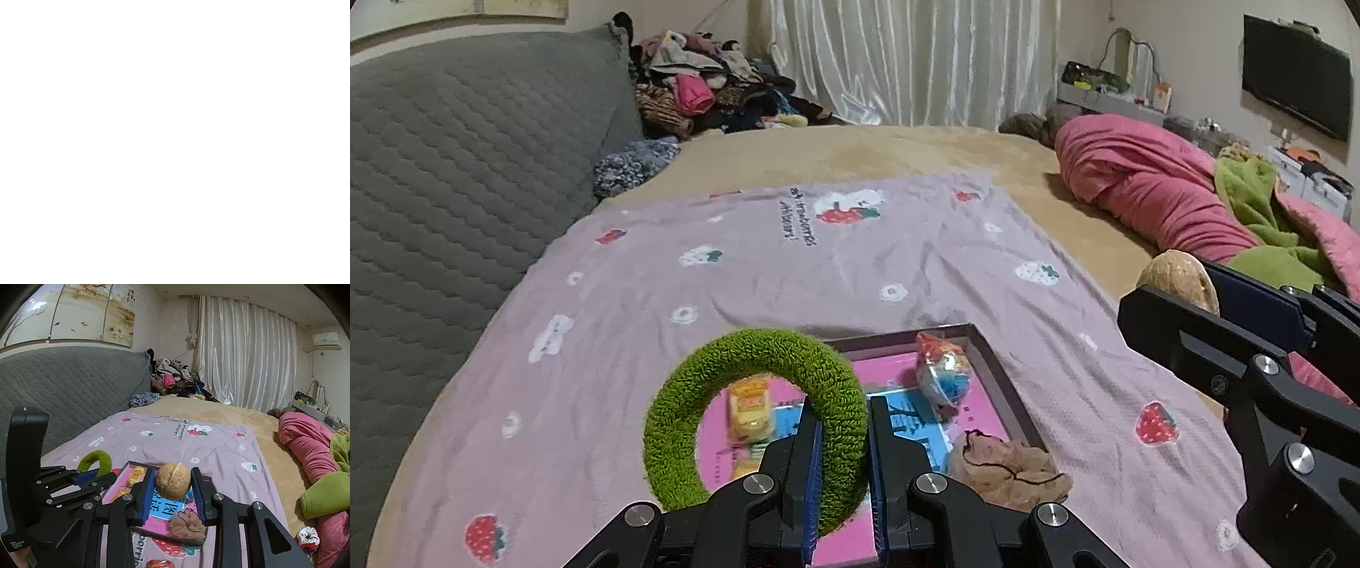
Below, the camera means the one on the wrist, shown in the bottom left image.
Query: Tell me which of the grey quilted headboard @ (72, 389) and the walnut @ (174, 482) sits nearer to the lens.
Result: walnut
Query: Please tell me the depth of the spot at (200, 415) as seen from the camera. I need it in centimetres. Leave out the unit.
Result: 106.7
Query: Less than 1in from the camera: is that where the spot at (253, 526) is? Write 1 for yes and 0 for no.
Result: 0
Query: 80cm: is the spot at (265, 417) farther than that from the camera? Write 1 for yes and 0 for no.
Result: 1
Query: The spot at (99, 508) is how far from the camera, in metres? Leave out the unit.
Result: 0.066
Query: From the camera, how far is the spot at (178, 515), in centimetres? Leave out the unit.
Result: 28.7
